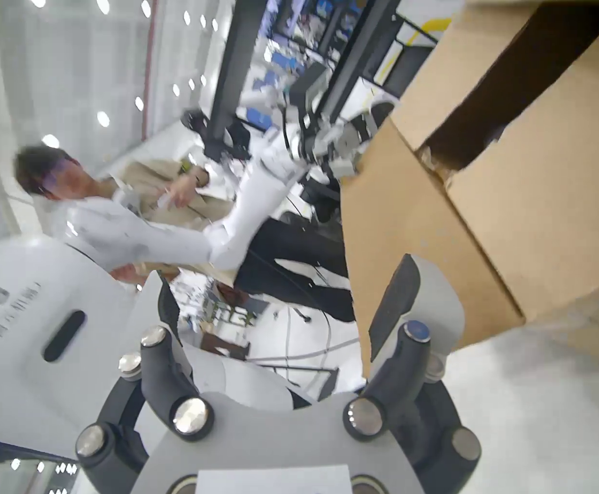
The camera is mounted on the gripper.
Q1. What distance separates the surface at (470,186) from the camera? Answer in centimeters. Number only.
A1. 16.8

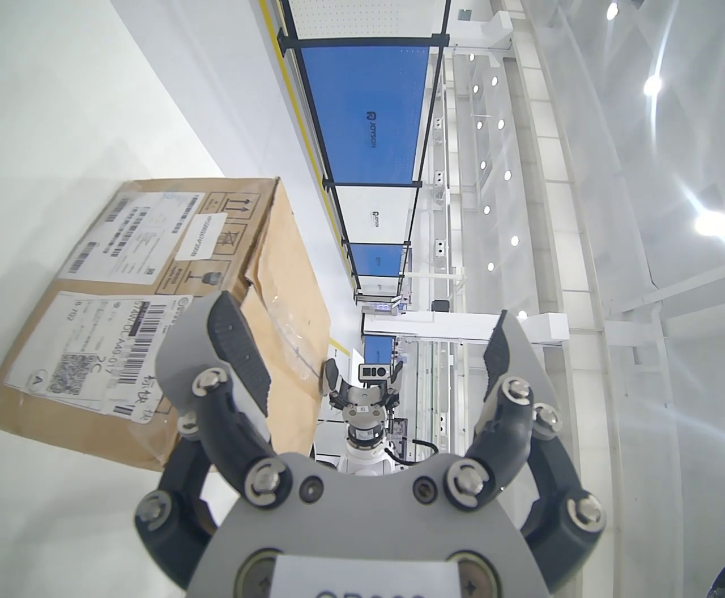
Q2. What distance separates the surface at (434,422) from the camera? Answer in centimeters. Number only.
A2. 695.9

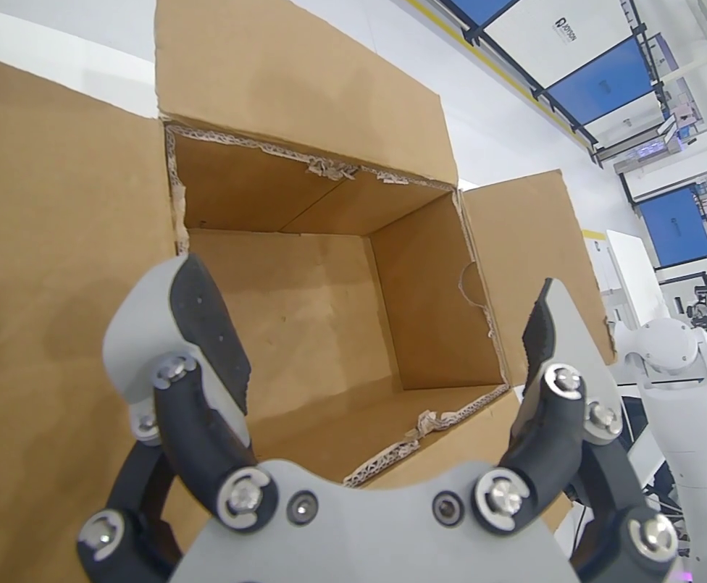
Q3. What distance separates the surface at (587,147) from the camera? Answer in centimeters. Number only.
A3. 437.9

